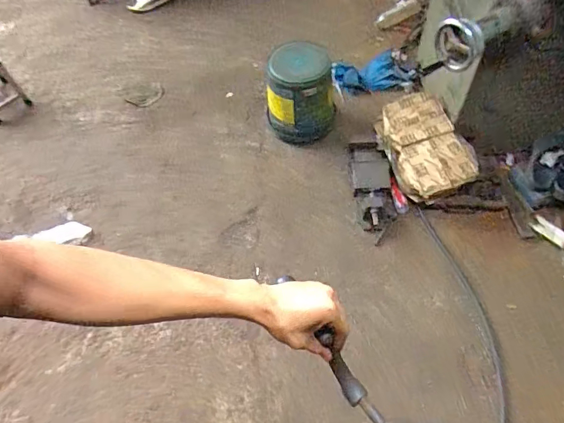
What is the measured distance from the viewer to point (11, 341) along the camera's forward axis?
52.97 inches

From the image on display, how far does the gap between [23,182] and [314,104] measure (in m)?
1.23

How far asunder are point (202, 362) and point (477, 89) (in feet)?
4.40

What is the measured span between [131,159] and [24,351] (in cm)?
79.2

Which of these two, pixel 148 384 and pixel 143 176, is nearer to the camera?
pixel 148 384

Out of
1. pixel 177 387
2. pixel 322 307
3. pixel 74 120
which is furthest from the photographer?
pixel 74 120

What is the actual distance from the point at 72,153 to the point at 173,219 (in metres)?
0.52

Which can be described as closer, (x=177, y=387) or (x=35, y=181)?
(x=177, y=387)

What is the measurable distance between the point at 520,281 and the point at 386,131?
73.9 cm

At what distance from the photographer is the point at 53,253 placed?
0.40 m

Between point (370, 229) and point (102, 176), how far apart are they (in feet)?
3.58

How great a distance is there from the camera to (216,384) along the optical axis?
4.397 feet

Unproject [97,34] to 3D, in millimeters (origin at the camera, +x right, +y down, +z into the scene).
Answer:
(-902, -871, 2126)

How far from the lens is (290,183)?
1700 mm

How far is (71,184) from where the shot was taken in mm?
1755

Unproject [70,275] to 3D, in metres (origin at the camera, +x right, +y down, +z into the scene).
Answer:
(-0.195, 0.059, 0.400)

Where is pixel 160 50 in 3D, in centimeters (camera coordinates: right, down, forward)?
(-57.7, -77.2, 205.7)

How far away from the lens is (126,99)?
1.92 meters

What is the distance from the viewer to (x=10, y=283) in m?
0.37

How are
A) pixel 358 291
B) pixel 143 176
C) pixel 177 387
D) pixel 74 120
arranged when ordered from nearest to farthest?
pixel 177 387, pixel 358 291, pixel 143 176, pixel 74 120

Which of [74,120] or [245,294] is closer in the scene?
[245,294]

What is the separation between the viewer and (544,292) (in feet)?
4.82

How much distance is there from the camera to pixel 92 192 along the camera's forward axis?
1.71 m
